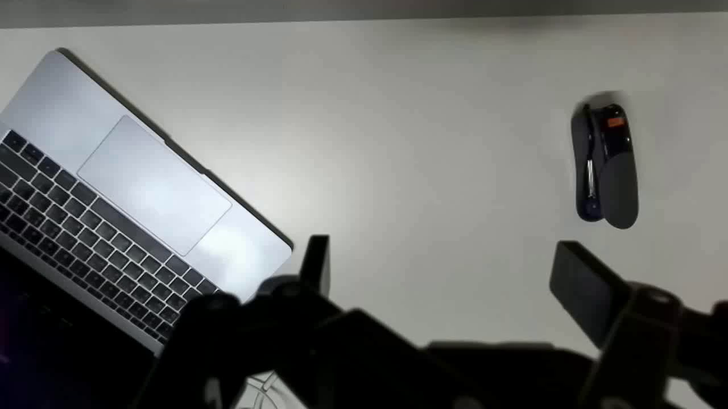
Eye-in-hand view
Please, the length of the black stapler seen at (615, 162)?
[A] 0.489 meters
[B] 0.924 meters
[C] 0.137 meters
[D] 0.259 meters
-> [C] 0.137 meters
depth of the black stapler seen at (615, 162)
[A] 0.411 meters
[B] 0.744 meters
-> [A] 0.411 meters
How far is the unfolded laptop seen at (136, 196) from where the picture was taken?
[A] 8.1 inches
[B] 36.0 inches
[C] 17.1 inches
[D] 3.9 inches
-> [C] 17.1 inches
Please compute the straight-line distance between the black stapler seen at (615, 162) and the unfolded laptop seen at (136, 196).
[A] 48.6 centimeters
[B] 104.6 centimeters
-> [A] 48.6 centimeters
